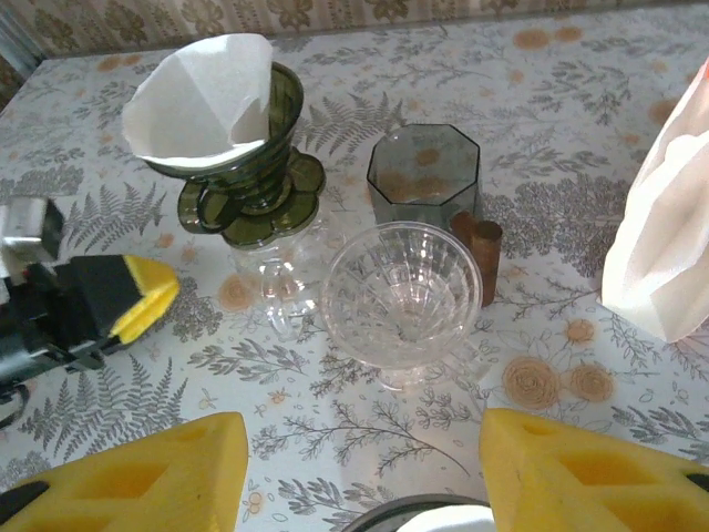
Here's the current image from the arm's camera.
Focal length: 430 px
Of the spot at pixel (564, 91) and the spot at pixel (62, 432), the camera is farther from the spot at pixel (564, 91).
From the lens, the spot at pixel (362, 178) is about 44 cm away.
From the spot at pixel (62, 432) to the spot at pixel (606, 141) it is 56 cm.
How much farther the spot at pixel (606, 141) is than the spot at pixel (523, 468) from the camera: 34 cm.
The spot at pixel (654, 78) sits 44 cm from the camera.
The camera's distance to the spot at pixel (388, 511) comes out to 15 cm.
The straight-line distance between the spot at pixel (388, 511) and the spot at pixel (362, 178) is 34 cm.
